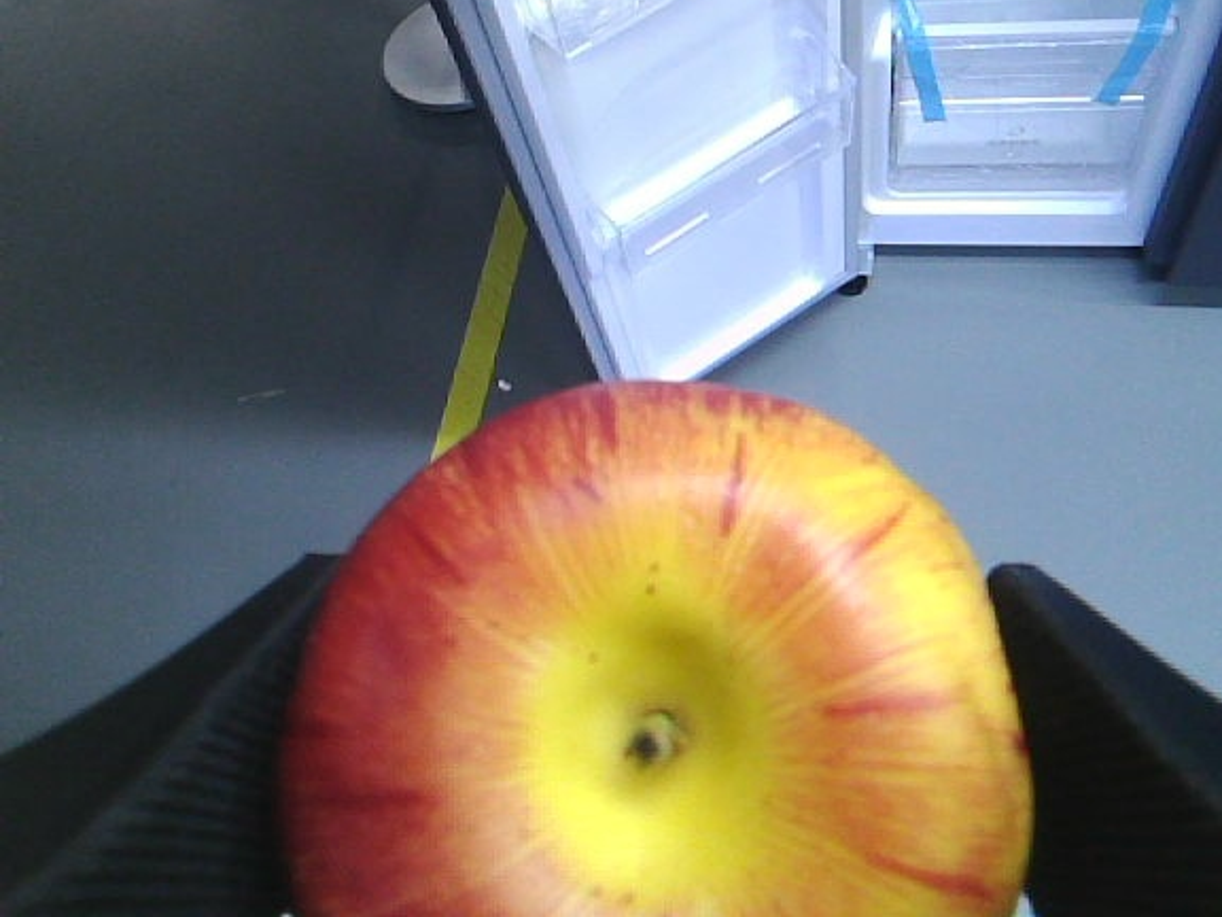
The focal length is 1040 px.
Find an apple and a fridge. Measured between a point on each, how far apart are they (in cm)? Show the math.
Apple: at (658, 652), depth ≈ 9.5 cm
Fridge: at (743, 94), depth ≈ 99.7 cm
Gap in the image plane ≈ 29.7 cm
Depth gap = 99.7 − 9.5 = 90.2 cm
Straight-line distance = √(gap in the image plane² + depth gap²) = √(29.7² + 90.2²) = 95.0 cm
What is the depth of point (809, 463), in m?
0.10
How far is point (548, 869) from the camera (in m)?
0.09
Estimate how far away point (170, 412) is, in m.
1.50
